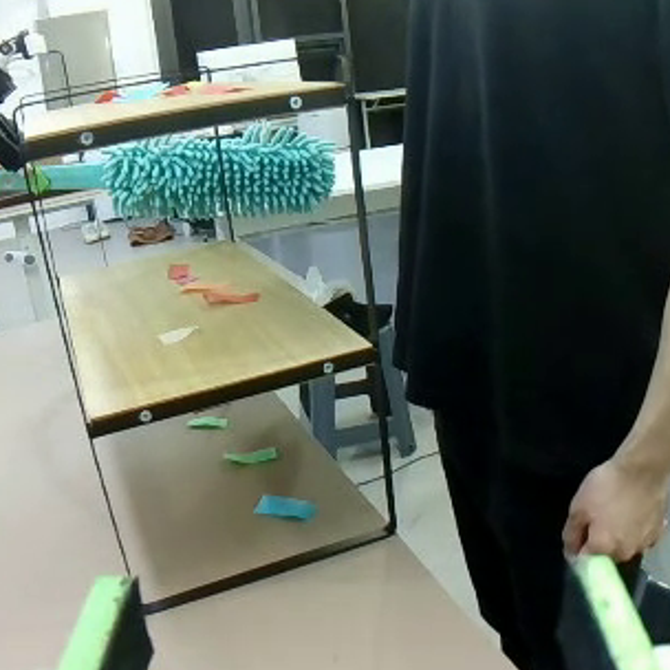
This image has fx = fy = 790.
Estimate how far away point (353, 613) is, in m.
0.532
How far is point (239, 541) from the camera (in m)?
0.628
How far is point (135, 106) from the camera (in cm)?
46.2
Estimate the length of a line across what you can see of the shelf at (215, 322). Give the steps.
True span ≈ 19.9 cm
Opposite edges: (73, 359), (310, 298)
Span in the image = √((310 − 73)² + (359 − 298)²) = 245 px
